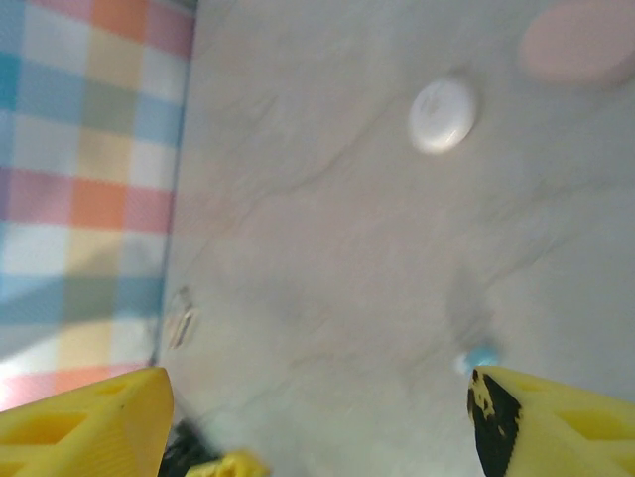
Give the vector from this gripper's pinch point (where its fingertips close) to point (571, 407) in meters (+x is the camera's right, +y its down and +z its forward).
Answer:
(0.045, -0.005, -0.024)

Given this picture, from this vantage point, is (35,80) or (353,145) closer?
(353,145)

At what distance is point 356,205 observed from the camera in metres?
0.351

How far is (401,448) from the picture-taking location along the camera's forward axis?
0.294 metres

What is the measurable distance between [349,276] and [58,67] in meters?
0.635

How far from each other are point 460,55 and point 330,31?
0.558 feet

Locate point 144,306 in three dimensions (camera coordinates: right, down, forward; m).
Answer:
(-0.337, 0.133, 0.776)

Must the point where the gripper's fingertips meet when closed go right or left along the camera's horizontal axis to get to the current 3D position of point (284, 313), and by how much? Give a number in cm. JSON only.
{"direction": "left", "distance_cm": 3.3}

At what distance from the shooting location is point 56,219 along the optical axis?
2.190 feet

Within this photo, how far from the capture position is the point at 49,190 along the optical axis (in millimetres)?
657

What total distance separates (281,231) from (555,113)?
0.288m

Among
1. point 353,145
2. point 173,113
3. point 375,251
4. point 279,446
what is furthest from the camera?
point 173,113

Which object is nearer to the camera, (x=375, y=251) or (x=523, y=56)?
(x=523, y=56)

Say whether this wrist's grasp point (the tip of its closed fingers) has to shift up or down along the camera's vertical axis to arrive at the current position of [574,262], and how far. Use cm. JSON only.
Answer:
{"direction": "up", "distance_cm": 2.2}

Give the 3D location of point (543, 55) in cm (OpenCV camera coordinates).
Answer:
(12.6, -10.1, 21.1)

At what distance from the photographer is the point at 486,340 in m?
0.249

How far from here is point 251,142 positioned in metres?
0.512

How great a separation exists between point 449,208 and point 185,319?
479 millimetres

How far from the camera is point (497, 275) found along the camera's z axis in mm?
247

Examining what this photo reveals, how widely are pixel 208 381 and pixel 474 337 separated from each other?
423 mm

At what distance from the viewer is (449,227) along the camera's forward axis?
0.275m

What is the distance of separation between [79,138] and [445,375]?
2.296ft

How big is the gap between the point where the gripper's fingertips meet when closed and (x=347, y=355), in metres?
0.263

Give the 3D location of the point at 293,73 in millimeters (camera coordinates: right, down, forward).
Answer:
(-23, -192, 447)

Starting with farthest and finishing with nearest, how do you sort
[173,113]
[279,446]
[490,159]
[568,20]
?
[173,113], [279,446], [490,159], [568,20]

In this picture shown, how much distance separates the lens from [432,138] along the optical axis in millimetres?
271
